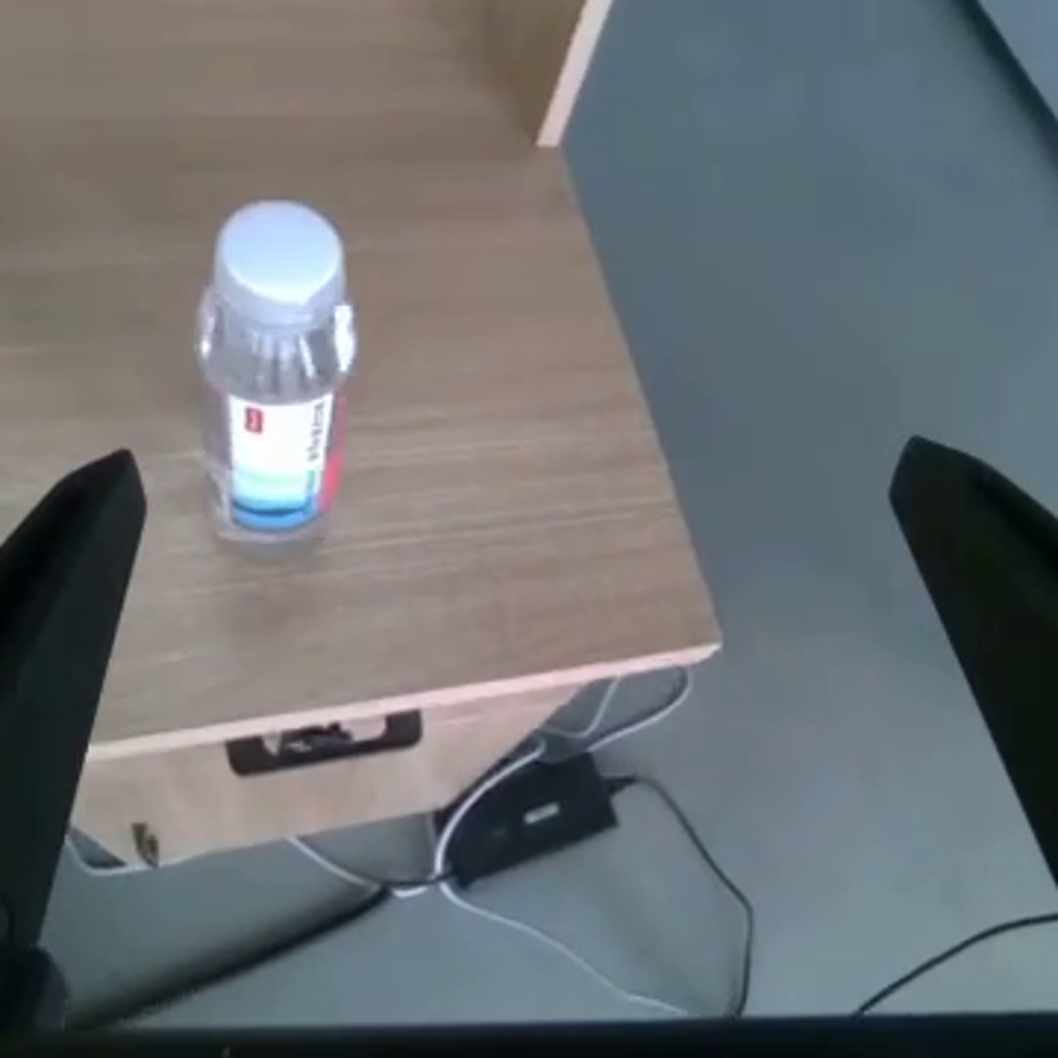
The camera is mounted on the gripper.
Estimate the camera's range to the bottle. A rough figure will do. Roughly 324 mm.
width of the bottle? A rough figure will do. Roughly 50 mm.
